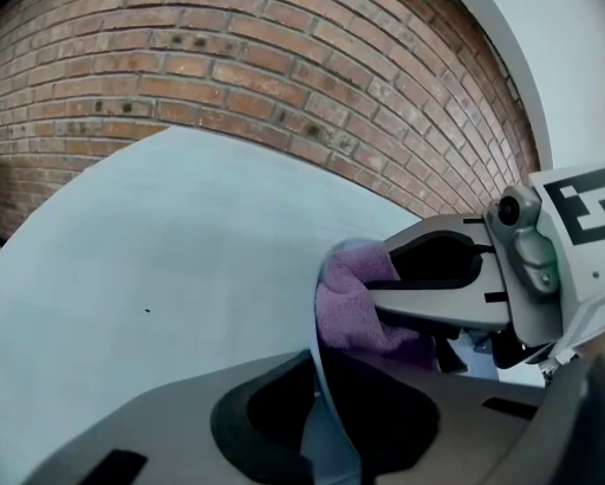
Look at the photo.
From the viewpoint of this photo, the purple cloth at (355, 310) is 10.5 centimetres away.
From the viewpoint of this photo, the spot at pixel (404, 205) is 61.0 centimetres away.
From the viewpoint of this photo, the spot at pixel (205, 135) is 35.6 centimetres away.
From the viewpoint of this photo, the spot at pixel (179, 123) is 36.7 centimetres away.
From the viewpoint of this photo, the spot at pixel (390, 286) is 10.8 centimetres away.
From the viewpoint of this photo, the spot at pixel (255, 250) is 16.9 centimetres away.
